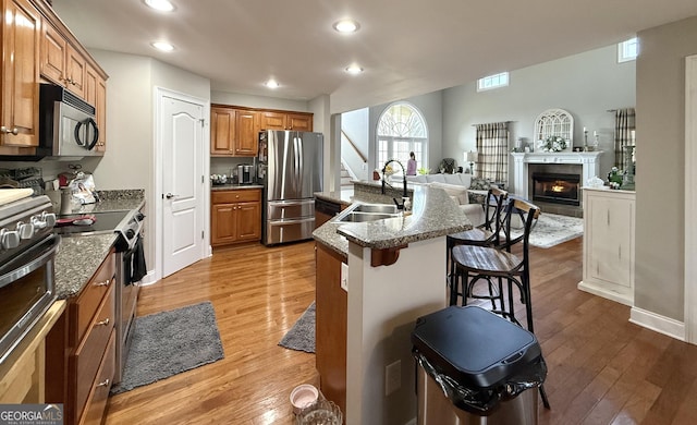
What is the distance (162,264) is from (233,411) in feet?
8.21

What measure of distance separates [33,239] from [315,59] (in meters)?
3.10

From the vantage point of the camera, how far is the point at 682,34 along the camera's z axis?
2.35m

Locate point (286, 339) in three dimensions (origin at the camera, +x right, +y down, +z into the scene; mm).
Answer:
(-456, 939, 2416)

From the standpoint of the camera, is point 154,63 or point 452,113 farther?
point 452,113

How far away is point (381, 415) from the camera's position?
145 cm

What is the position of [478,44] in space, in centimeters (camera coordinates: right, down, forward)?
(116, -150, 291)

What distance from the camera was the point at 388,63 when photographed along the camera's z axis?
3553 millimetres

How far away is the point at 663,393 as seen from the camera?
5.98 feet

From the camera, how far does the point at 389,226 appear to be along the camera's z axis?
1.47 metres

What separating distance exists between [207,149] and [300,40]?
2.14 metres

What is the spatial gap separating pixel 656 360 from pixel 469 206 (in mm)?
2941

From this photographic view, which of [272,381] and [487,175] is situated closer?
[272,381]

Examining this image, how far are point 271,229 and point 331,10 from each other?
3.38 meters

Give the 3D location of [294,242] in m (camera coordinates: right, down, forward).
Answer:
(-0.89, 0.49, 5.37)

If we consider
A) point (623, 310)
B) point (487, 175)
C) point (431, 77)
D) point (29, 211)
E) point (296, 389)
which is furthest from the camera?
point (487, 175)

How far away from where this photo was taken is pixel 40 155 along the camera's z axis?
72.3 inches

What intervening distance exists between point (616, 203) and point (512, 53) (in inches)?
66.8

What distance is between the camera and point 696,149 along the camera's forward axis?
2.29 meters

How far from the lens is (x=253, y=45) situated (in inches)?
119

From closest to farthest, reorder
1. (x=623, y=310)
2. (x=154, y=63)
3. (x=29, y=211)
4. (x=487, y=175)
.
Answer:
1. (x=29, y=211)
2. (x=623, y=310)
3. (x=154, y=63)
4. (x=487, y=175)

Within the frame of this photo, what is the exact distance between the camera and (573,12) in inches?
89.4

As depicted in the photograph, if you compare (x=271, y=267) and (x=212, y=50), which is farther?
(x=271, y=267)
